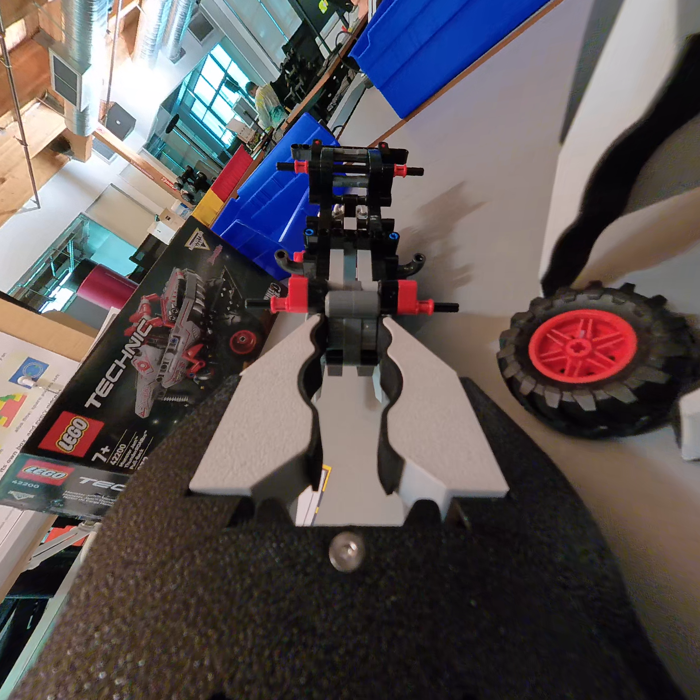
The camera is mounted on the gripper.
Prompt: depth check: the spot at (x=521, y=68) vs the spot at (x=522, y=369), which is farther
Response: the spot at (x=521, y=68)

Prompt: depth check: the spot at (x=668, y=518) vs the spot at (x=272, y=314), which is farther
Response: the spot at (x=272, y=314)

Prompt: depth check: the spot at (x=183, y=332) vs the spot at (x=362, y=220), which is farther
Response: the spot at (x=183, y=332)

